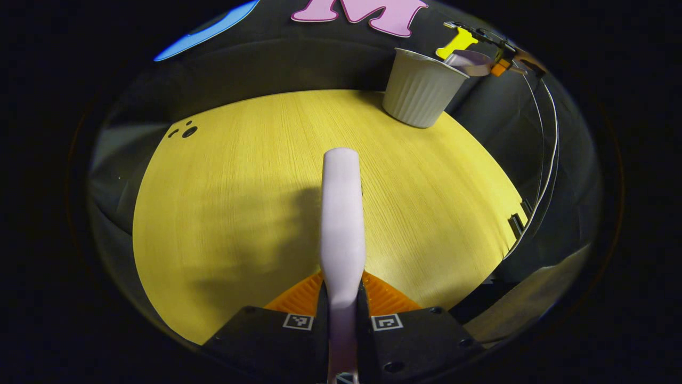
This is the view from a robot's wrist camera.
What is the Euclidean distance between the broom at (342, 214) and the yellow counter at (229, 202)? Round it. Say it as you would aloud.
Twenty centimetres.

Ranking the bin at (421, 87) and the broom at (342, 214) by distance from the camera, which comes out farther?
The bin.

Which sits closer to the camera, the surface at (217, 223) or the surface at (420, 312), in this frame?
The surface at (420, 312).

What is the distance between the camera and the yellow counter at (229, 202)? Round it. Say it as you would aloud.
Twenty-two centimetres.

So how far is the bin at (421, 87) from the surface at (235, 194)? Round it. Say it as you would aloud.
Forty-six centimetres.

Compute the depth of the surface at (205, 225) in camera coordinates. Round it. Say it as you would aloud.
Nineteen centimetres.

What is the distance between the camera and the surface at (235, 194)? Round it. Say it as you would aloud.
Twenty-three centimetres.

